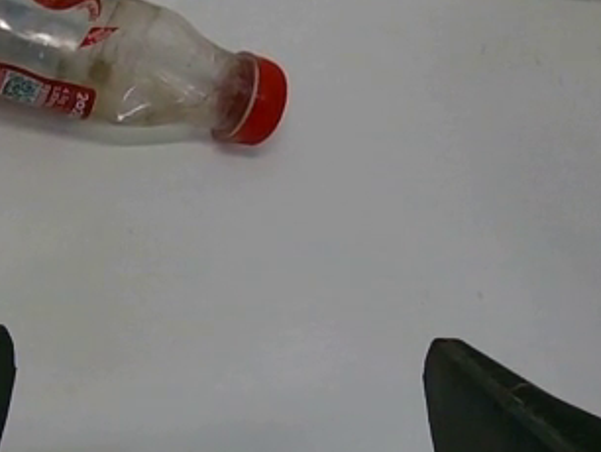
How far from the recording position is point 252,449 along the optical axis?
0.323 meters

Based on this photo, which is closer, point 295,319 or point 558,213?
point 295,319

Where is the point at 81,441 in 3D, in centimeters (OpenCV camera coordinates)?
(-8.4, 8.3, 28.7)

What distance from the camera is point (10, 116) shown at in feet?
1.030

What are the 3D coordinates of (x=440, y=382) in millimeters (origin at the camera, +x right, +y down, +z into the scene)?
(25, 28, 140)

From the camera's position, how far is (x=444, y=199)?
429 mm

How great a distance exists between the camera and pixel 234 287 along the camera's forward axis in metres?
0.343

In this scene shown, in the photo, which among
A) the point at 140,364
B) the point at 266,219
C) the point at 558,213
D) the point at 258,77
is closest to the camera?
the point at 140,364

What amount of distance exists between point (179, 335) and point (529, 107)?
28.3 centimetres

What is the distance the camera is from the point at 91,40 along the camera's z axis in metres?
0.289

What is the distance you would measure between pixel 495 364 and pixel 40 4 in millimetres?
216

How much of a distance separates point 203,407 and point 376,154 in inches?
6.63

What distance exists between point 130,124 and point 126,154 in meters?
0.020

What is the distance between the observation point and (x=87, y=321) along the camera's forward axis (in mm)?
303

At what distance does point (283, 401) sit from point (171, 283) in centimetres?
7.2

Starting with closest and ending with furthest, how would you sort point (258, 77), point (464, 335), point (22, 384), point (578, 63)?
1. point (22, 384)
2. point (258, 77)
3. point (464, 335)
4. point (578, 63)

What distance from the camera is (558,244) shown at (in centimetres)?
46.6

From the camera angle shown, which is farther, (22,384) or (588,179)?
(588,179)

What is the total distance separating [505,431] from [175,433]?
0.225 metres

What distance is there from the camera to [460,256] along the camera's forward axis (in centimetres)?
42.1

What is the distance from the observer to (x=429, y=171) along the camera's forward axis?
0.429m

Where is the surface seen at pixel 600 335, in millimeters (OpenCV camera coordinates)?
(174, 64, 460)
